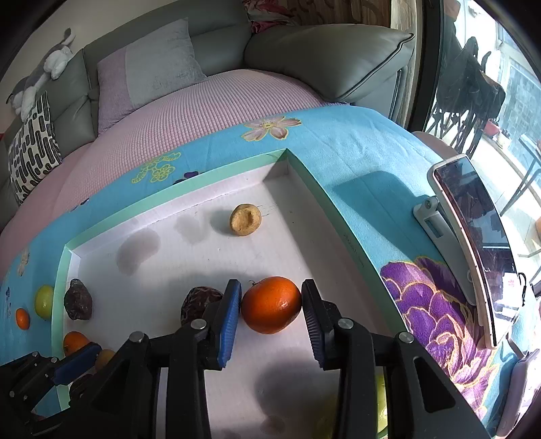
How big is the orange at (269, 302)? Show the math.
Real size ≈ 3.0 cm
Endpoints: (252, 284), (289, 324)
Apparent size = √((289 − 252)² + (324 − 284)²) = 54 px
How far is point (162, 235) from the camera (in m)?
0.184
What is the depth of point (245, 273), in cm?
15.2
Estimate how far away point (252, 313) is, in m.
0.105
